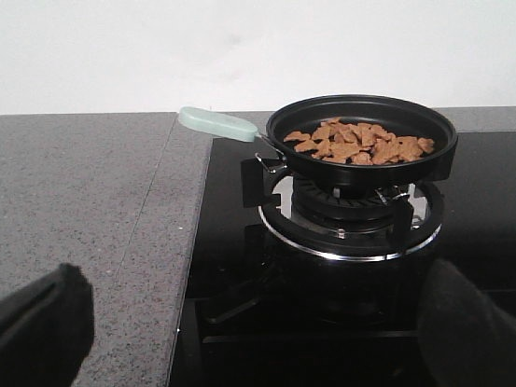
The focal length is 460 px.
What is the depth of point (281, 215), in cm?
41.8
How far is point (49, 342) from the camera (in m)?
0.080
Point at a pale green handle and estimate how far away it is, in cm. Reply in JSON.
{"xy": [201, 120], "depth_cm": 35.5}
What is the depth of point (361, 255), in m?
0.379
